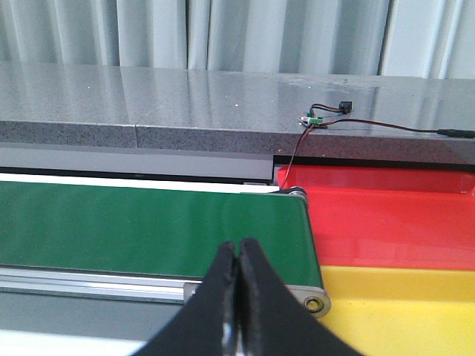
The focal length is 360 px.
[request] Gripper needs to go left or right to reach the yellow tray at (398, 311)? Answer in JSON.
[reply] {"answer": "right"}
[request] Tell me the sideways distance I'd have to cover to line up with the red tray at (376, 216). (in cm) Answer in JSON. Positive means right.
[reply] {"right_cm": 19.4}
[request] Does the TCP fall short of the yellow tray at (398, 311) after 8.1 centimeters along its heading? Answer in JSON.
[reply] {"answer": true}
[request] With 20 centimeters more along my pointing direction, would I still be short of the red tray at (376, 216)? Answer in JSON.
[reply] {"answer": true}
